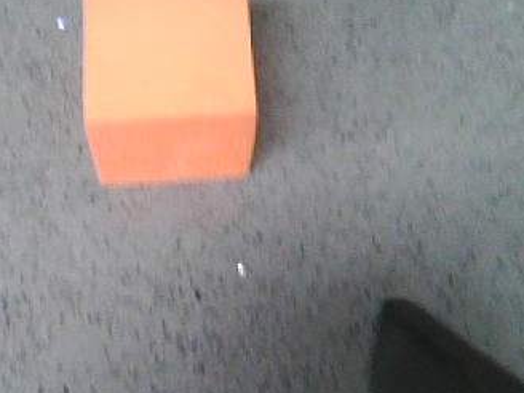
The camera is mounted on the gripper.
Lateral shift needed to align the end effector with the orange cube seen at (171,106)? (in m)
Right 0.004 m.
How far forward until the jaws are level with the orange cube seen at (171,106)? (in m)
About 0.157 m.
